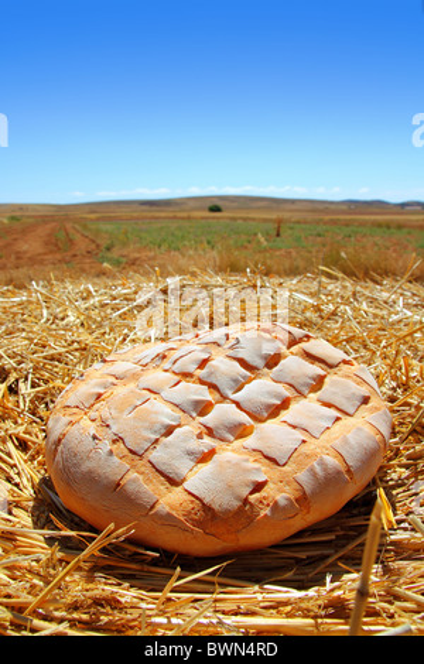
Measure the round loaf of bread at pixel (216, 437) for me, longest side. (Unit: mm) 260
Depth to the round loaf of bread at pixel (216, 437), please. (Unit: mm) 461
